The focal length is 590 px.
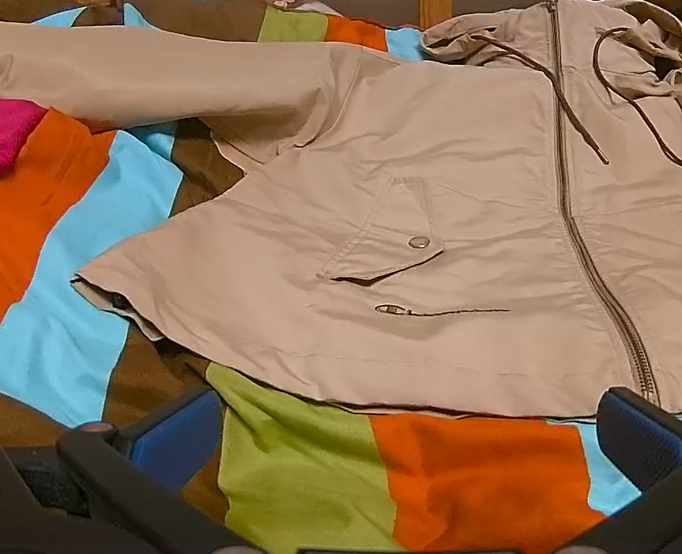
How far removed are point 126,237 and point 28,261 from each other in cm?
7.7

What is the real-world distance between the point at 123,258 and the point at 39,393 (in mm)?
99

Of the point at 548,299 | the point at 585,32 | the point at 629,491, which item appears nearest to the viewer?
the point at 629,491

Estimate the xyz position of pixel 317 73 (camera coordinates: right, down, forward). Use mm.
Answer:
(-26, -201, 558)

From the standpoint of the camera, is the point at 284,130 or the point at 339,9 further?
the point at 339,9

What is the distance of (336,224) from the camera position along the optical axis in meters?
0.440

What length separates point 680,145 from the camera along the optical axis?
1.714 feet

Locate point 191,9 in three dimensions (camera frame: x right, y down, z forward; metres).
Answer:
(-0.172, -0.291, 0.585)

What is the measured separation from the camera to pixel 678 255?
38.7 centimetres

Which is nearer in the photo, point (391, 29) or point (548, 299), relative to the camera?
point (548, 299)

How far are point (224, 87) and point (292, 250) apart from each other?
193 millimetres

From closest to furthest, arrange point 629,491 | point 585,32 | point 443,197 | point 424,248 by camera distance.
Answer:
1. point 629,491
2. point 424,248
3. point 443,197
4. point 585,32

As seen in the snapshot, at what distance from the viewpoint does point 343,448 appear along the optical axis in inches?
9.95

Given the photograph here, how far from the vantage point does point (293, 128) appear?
0.535 metres

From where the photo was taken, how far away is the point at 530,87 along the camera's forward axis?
1.873ft

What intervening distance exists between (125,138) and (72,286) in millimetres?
173

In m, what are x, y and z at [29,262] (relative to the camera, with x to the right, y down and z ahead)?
(-0.178, -0.006, 0.299)

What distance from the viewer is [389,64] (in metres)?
0.630

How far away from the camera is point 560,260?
39.4cm

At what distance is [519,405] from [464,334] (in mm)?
55

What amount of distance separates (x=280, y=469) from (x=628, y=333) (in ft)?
0.643

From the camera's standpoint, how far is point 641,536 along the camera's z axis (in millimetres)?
61

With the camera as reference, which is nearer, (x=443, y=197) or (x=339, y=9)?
(x=443, y=197)
